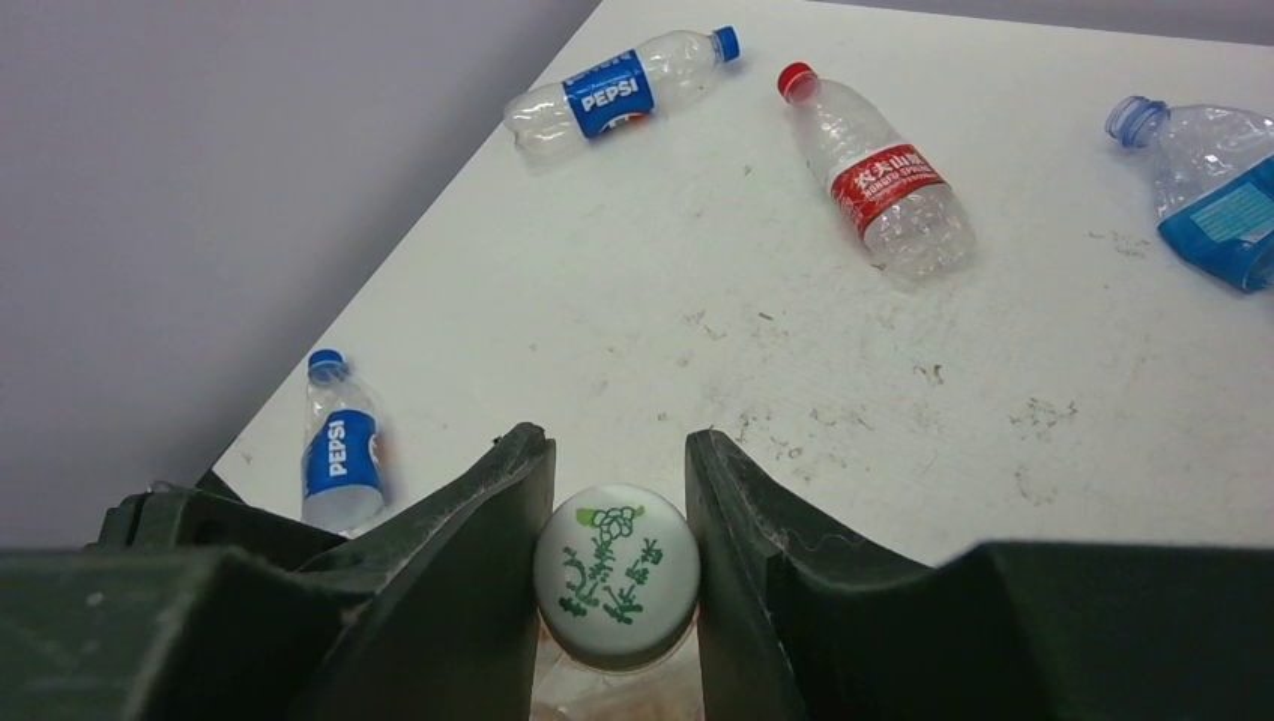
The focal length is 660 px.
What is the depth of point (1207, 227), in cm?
40.7
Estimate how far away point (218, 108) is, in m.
0.54
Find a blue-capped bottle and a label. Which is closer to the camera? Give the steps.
Blue-capped bottle: pixel (343, 499), depth ≈ 48.3 cm
Label: pixel (607, 90), depth ≈ 61.0 cm
Comparison: 48.3 < 61.0
Closer to the camera: blue-capped bottle
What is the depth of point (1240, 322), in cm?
39.1
